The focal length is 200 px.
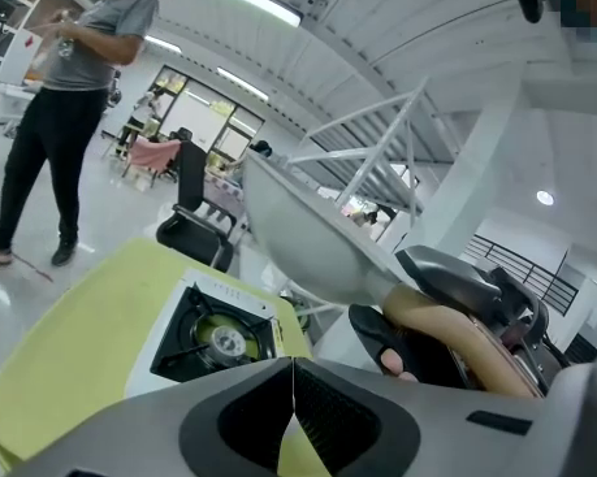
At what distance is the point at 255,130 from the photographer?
441.8cm

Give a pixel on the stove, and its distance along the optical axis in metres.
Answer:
(208,337), 0.302 metres

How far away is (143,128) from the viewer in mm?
2884

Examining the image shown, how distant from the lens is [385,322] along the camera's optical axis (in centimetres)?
12.6

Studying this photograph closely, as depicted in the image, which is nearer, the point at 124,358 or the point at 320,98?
the point at 124,358

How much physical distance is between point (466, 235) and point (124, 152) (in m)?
4.980

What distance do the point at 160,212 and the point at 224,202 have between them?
105.7cm

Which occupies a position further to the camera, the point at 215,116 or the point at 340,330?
the point at 215,116

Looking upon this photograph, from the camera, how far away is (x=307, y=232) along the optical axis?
0.139 metres

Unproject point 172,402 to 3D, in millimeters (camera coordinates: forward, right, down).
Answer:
(53, -50, 64)

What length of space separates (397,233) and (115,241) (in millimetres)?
7278

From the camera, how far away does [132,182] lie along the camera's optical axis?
2475 mm

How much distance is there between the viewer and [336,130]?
6.056 ft

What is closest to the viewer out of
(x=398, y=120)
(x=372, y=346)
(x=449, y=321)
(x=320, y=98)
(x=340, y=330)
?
(x=449, y=321)

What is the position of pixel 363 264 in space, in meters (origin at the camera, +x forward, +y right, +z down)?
(0.135, 0.046, 0.018)

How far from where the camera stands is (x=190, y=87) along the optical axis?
3867mm

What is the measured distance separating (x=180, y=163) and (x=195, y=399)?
116.2cm

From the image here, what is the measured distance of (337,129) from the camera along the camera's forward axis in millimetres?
1807
